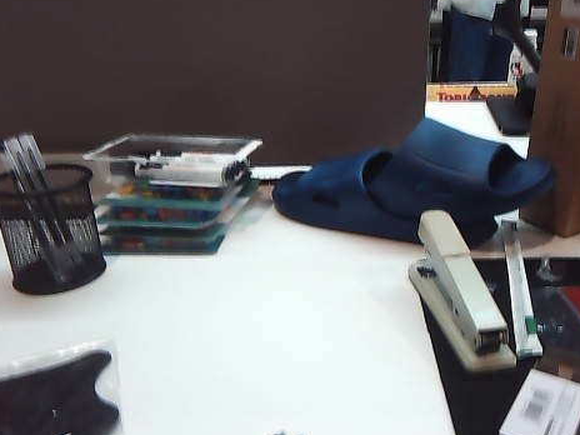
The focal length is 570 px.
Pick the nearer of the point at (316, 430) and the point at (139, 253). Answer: The point at (316, 430) sits closer.
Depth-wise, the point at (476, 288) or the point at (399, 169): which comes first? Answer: The point at (476, 288) is closest.
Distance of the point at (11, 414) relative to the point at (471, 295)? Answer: I get 12.9 inches.
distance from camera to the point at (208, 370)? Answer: Around 16.6 inches.
